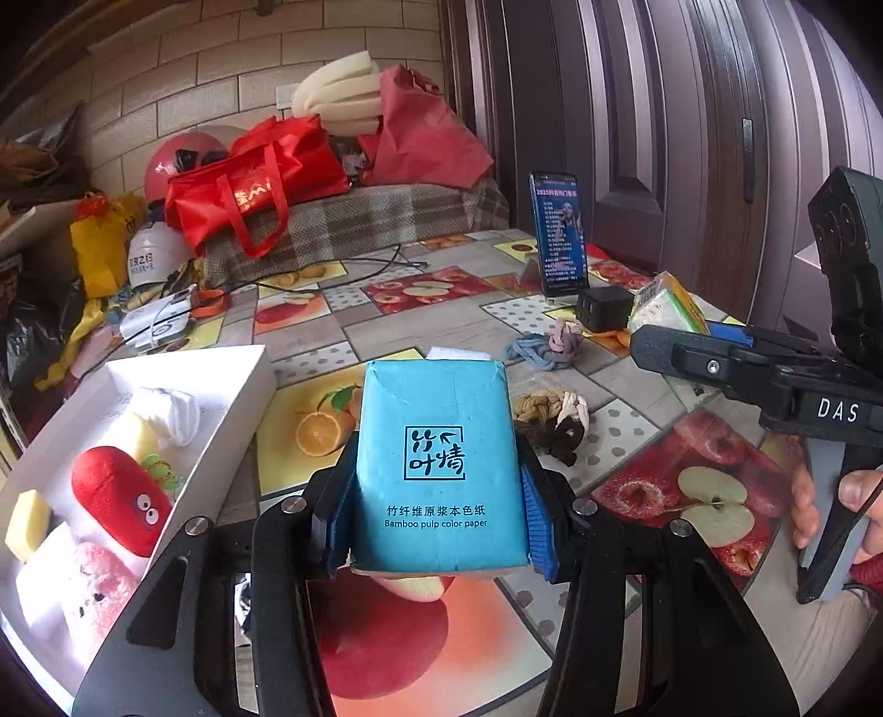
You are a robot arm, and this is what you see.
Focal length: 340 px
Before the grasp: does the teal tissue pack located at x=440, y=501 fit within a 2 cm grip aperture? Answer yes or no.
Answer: No.
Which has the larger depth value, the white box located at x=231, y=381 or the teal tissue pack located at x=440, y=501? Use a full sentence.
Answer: Checking the white box located at x=231, y=381 against the teal tissue pack located at x=440, y=501, the farther from the camera turns out to be the white box.
